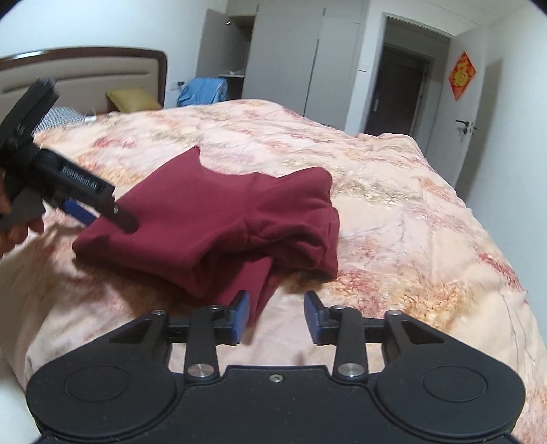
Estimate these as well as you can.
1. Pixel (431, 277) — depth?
Roughly 286 millimetres.
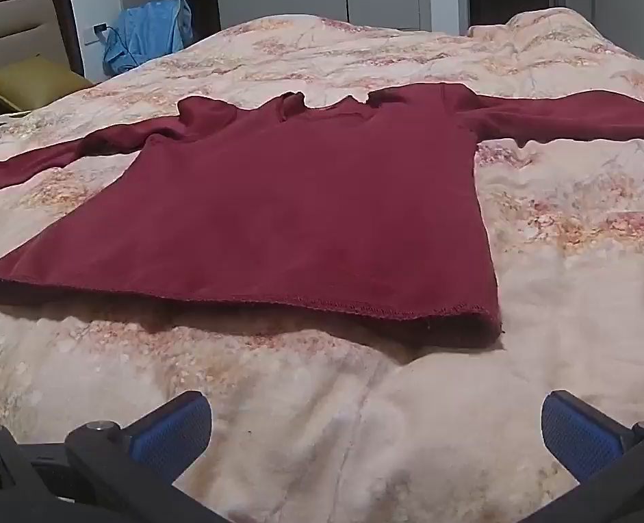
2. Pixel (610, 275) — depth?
Roughly 298 millimetres.
